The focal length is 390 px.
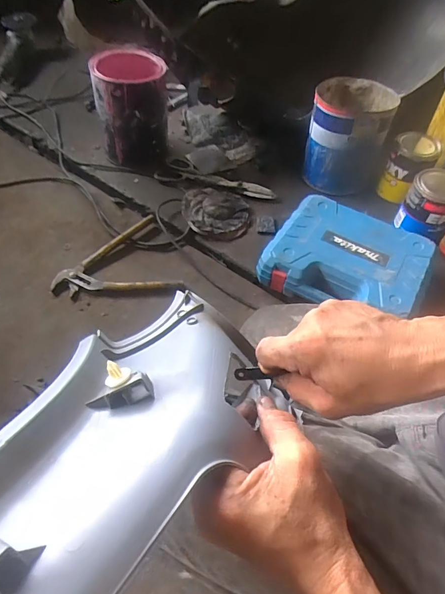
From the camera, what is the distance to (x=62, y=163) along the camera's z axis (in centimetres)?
93.8

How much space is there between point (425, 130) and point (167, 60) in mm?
698

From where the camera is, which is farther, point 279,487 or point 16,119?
point 16,119

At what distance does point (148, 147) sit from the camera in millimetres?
908

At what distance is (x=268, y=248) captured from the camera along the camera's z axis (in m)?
0.726

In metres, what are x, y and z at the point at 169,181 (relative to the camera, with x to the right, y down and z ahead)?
(-0.124, -0.270, 0.914)

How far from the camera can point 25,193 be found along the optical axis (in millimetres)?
868

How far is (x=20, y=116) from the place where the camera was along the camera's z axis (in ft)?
3.418

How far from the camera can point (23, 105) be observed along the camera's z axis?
1.067 meters

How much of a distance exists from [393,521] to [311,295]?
0.446m

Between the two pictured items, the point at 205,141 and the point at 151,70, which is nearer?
the point at 151,70

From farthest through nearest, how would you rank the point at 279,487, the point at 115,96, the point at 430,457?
the point at 115,96 → the point at 430,457 → the point at 279,487

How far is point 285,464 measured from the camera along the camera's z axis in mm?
236

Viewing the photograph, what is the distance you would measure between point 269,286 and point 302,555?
549 millimetres

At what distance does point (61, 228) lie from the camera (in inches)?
32.13

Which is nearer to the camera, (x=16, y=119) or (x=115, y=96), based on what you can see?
(x=115, y=96)

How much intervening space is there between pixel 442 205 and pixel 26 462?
81.0cm

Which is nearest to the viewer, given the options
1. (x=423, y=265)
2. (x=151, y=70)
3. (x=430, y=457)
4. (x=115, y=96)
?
(x=430, y=457)

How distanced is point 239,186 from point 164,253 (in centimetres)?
25.8

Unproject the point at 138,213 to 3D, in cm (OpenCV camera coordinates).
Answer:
(-18.8, -18.7, 86.9)

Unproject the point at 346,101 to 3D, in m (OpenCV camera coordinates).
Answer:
(0.286, -0.449, 0.897)

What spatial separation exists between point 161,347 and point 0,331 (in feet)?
1.608

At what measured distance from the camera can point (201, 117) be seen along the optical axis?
1022 millimetres
